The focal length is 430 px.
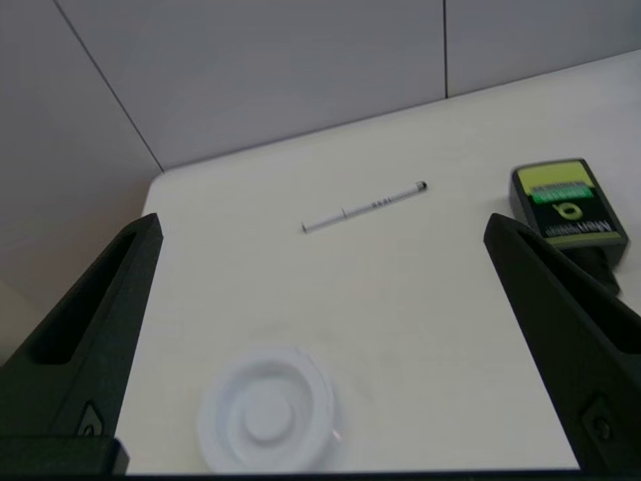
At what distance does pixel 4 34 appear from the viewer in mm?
443

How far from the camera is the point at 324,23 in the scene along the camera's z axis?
476mm

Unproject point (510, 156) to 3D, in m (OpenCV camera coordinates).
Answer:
(0.199, -0.088, 0.465)

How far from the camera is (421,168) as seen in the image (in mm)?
485

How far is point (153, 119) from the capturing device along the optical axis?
1.772ft

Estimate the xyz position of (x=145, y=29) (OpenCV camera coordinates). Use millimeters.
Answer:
(-191, -230, 458)

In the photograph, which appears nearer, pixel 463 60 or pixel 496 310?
pixel 496 310

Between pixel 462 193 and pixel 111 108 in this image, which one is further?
pixel 111 108

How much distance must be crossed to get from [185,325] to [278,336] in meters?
0.101

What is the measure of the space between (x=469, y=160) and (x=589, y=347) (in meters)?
0.424

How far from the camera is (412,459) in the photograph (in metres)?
0.297

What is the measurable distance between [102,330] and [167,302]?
1.265 feet

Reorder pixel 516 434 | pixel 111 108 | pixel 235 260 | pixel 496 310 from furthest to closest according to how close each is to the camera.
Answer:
pixel 111 108 → pixel 235 260 → pixel 496 310 → pixel 516 434

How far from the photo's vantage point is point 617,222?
13.43 inches

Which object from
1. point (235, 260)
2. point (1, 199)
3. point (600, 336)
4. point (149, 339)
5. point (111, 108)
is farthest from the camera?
point (1, 199)

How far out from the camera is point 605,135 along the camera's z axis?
45.4cm

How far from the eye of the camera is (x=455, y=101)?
55.0 cm

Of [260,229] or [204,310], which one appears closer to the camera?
[204,310]

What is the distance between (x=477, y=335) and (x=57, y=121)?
53.7 centimetres

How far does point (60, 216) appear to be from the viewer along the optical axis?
0.635 metres

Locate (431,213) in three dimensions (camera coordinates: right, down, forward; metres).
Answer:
(0.110, -0.027, 0.440)

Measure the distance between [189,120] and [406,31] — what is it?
282 millimetres

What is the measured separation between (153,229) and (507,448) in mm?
283
